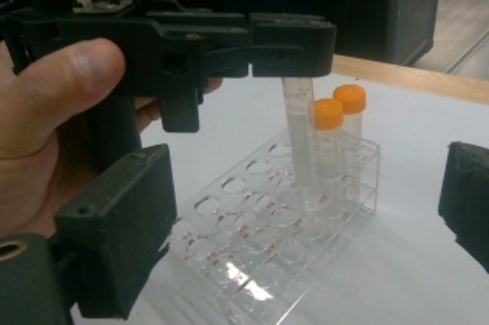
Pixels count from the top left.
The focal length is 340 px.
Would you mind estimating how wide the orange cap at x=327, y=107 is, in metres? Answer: 0.015 metres
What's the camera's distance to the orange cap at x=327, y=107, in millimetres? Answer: 201 millimetres
